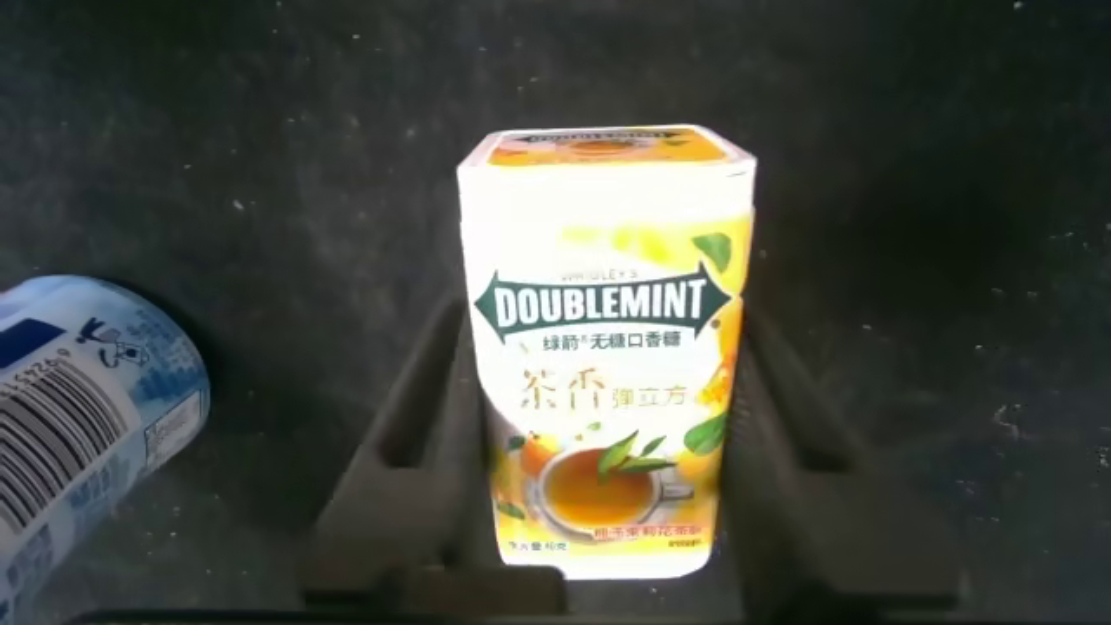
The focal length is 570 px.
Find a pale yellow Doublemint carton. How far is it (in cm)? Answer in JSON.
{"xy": [608, 209], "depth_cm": 8.7}
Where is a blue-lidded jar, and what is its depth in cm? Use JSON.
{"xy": [106, 396], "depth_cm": 11.0}
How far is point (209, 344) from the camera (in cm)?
13.0
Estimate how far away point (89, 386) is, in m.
0.108
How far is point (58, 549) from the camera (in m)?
0.097
